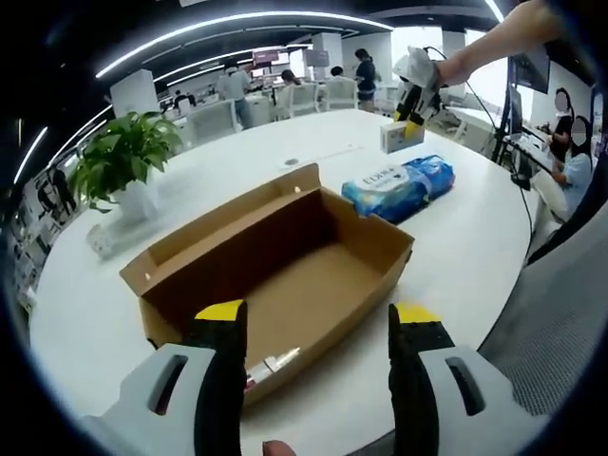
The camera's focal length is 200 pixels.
Depth to the small white carton near (401, 137), please. Roughly is fine. Answer: ~383 millimeters
As seen in the photo, which lies farther from the camera: point (244, 253) or the blue wipes pack near (399, 185)? Answer: the blue wipes pack near (399, 185)
Nearer to camera: point (309, 332), or the shoe box near (286, 261)? Answer: point (309, 332)
Hey, which is nearer the camera, point (189, 239) or point (254, 83)? Answer: point (189, 239)
What's the distance to the white bench near (457, 257) from the camera position? Roughly is fine. Answer: ~268 millimeters
Report the depth value at point (372, 102). Roughly is fine. Answer: ~3147 millimeters
